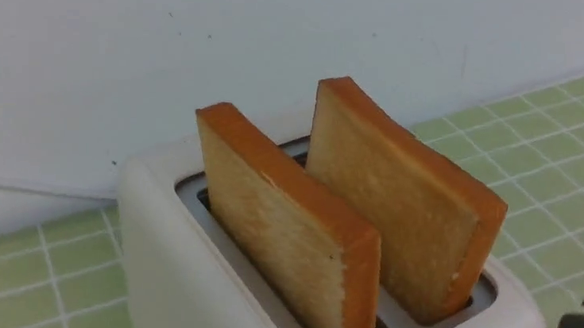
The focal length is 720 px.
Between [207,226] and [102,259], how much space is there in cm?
23.0

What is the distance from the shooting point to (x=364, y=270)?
0.26m

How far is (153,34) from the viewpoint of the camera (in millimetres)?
525

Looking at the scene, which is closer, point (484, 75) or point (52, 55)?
point (52, 55)

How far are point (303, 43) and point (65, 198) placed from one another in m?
0.23

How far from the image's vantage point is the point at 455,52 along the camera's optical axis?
2.244ft

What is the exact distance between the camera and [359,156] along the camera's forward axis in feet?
1.07

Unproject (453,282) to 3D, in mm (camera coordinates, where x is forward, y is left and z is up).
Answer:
(290, -66, -49)

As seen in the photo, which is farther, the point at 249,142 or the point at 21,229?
the point at 21,229

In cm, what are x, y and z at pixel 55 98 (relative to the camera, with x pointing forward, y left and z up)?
(52.1, 16.8, 4.6)

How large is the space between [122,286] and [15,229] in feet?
0.37

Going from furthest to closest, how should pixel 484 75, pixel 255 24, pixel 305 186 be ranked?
pixel 484 75 → pixel 255 24 → pixel 305 186

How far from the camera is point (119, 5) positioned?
0.50m

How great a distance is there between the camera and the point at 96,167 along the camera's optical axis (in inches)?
22.40

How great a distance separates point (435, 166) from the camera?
296 millimetres

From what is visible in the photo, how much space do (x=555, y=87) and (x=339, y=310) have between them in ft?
2.01

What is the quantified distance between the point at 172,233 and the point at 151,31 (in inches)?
9.03

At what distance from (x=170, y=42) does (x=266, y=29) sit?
0.258ft

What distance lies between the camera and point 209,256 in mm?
316

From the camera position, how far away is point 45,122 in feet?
1.73

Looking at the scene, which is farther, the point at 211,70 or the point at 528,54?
the point at 528,54

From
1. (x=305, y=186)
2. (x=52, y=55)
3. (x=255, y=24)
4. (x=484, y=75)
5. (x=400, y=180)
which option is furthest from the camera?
(x=484, y=75)

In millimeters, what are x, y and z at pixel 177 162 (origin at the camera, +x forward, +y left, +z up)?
(367, 58, 1)
